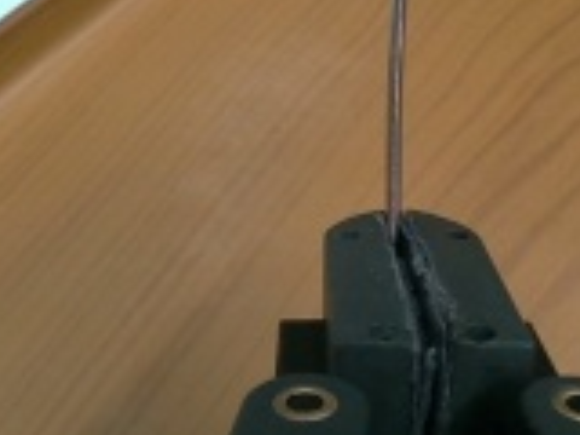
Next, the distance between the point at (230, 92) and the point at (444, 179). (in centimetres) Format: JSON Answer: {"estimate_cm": 5.4}
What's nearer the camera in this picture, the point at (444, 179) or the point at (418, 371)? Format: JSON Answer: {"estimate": "point at (418, 371)"}
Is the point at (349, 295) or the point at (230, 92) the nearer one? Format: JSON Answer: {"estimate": "point at (349, 295)"}
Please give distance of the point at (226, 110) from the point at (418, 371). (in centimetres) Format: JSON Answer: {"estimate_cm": 11.4}
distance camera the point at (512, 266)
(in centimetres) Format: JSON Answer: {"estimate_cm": 16.9}
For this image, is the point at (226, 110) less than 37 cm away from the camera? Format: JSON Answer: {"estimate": true}
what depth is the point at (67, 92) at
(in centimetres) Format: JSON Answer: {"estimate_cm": 18.2}
